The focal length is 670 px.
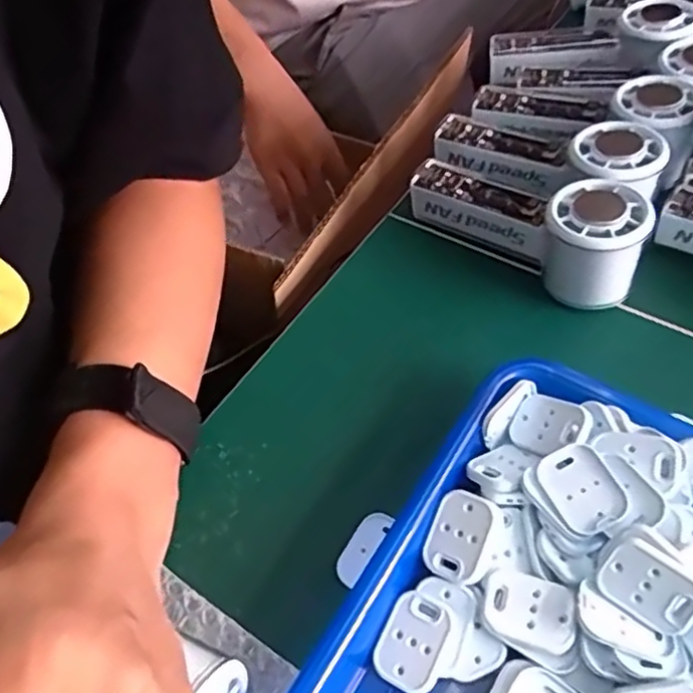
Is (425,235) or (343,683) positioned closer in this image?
(343,683)

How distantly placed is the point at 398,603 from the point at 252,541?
0.08 m

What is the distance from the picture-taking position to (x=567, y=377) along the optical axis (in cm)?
34.6

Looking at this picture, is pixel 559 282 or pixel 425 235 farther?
pixel 425 235

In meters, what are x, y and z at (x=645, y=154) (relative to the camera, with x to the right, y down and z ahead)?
(0.180, -0.116, 0.402)

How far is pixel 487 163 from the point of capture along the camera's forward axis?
1.513ft

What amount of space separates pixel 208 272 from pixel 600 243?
21.3cm

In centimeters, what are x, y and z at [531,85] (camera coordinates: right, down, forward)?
(14.1, -19.8, 50.8)

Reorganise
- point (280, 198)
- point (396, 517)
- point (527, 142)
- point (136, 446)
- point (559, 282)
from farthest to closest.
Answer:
point (280, 198) → point (527, 142) → point (559, 282) → point (396, 517) → point (136, 446)

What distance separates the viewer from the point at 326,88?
33.91 inches

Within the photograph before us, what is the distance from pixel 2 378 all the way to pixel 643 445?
28.4 cm

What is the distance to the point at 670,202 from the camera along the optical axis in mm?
414

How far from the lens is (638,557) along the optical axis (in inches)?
10.91

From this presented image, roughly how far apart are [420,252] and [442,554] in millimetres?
232

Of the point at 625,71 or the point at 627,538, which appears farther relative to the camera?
the point at 625,71

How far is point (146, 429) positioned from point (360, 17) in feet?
2.47

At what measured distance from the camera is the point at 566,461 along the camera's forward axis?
12.29 inches

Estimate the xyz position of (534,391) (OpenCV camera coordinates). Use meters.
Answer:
(0.098, 0.023, 0.348)

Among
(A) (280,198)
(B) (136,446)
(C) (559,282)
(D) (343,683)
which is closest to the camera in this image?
(B) (136,446)

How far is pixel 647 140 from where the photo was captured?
410 millimetres

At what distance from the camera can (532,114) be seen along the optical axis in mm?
476

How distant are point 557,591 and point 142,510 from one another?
18.0 centimetres

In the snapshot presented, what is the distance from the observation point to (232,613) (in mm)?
316
